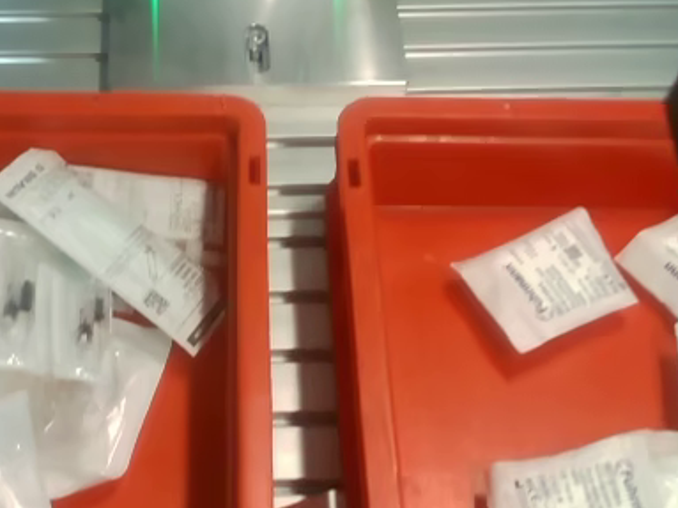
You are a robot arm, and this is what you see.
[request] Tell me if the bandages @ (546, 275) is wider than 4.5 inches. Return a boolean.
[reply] False
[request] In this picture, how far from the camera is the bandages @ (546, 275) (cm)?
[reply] I'd estimate 61.8 centimeters.
